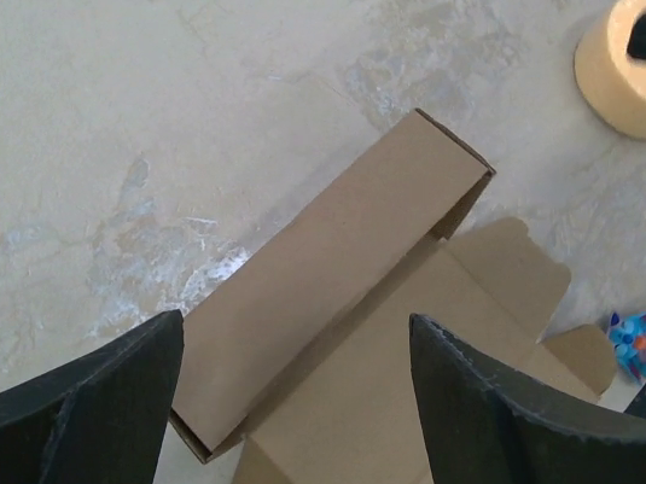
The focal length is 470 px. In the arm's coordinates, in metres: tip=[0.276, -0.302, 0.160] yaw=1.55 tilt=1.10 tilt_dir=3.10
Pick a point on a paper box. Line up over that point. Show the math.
Paper box: at (325, 278)
Spot straight below the gripper: (294, 335)
Error right in the picture ≈ 0.013 m
Error up in the picture ≈ 0.024 m
Picture right, in the arm's axes = (cos(yaw), sin(yaw)) = (cos(1.55), sin(1.55)) = (0.021, 1.000)
Picture up, in the arm's axes = (-sin(yaw), cos(yaw)) = (-1.000, 0.021)
Move = error right × picture right + error up × picture up = 0.013 × (0.021, 1.000) + 0.024 × (-1.000, 0.021) = (-0.024, 0.014) m
New position = tip + move = (0.276, -0.302) + (-0.024, 0.014) = (0.252, -0.288) m
Length of the move = √((-0.024)² + 0.014²) = 0.028 m
Lined up before the move (within 0.02 m)? 0.028 ≥ 0.02, so no
